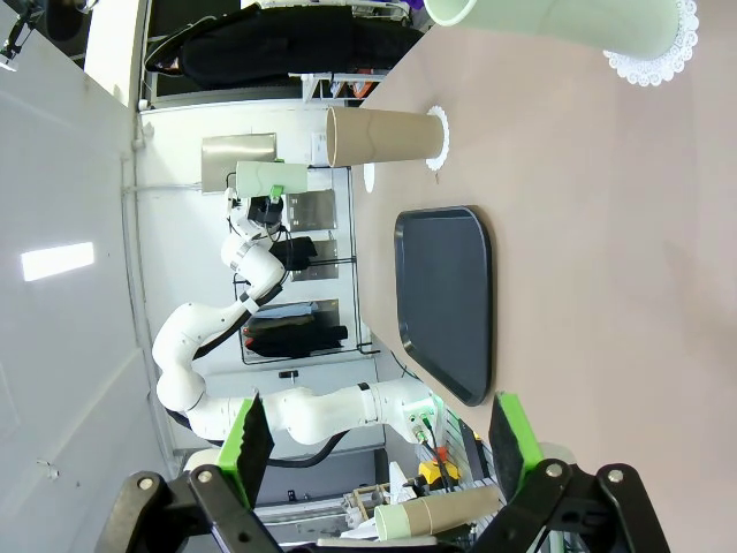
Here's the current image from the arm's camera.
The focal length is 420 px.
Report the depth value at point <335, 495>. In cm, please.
499.5
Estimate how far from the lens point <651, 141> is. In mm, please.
234
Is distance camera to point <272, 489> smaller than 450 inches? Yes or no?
Yes
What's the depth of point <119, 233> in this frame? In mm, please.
3393
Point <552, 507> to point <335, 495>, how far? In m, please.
5.621
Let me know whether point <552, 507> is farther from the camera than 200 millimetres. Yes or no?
No
